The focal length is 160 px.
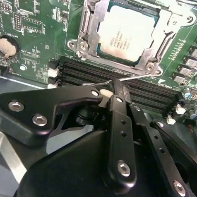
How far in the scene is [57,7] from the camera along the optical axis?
0.480 ft

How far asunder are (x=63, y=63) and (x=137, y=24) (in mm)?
84

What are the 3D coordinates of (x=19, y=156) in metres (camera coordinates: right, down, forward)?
(-0.030, 0.023, 0.064)

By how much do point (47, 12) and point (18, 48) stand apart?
5.5cm

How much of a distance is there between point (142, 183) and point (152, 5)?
0.130m

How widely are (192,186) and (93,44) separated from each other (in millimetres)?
134

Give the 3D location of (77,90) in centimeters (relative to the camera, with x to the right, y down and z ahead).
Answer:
(-1.3, -0.5, 10.4)

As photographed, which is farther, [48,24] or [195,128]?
[195,128]

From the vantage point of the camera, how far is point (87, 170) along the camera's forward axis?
0.210ft

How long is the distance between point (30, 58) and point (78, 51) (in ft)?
0.199

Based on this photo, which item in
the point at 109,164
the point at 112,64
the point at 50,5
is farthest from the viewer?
the point at 112,64

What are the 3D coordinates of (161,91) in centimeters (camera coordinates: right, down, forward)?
(7.4, -0.8, 18.7)

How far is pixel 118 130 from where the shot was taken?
0.083 m

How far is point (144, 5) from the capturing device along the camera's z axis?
0.425ft

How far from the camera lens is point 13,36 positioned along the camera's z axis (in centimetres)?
17.3

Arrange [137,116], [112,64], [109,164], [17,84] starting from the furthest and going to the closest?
[17,84] > [112,64] > [137,116] > [109,164]

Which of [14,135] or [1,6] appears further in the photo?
[1,6]

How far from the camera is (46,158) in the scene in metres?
0.063

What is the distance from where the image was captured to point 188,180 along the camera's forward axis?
0.087 meters

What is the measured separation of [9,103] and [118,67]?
0.125 meters

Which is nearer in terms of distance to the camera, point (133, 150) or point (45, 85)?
point (133, 150)

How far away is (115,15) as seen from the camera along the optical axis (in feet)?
0.445

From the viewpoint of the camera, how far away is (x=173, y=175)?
70 mm
